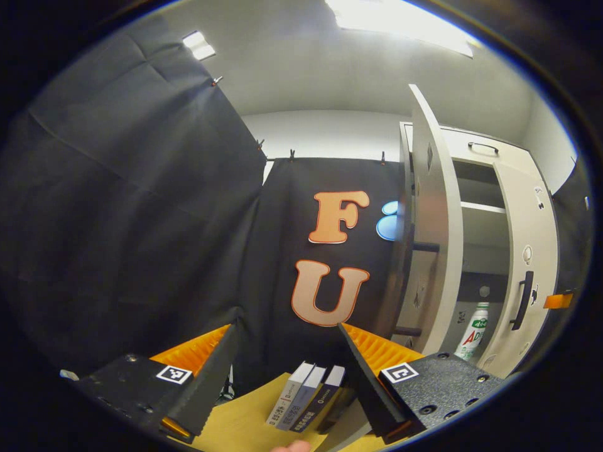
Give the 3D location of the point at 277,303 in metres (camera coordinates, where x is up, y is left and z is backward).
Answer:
(-0.369, 0.095, -0.780)

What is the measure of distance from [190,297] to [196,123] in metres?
0.618

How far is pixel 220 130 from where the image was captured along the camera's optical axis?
61.3 centimetres

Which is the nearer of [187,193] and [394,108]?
[187,193]

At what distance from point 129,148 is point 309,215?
74.4cm

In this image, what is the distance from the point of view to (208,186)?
594 mm

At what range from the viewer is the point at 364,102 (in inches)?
64.86

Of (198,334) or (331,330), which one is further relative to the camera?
(331,330)

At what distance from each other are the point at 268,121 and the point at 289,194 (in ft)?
4.799

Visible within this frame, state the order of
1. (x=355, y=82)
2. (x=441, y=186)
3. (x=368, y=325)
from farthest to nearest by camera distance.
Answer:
(x=355, y=82)
(x=368, y=325)
(x=441, y=186)

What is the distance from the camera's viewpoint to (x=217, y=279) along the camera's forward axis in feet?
2.139

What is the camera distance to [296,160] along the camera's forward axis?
1.085m

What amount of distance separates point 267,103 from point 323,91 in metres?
0.679

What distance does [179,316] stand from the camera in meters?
0.461

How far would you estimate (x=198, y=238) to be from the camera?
0.557m

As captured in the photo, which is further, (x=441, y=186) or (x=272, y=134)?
(x=272, y=134)

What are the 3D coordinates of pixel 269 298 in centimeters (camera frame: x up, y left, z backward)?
(-34.8, 13.0, -79.0)

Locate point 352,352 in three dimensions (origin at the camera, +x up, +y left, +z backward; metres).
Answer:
(-0.086, -0.032, -0.096)

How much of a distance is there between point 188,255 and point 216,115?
21.86 inches

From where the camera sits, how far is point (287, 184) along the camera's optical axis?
1006 mm

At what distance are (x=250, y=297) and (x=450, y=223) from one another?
0.784 meters

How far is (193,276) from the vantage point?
0.536 metres

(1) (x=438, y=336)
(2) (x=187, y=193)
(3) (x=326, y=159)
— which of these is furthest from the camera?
(3) (x=326, y=159)
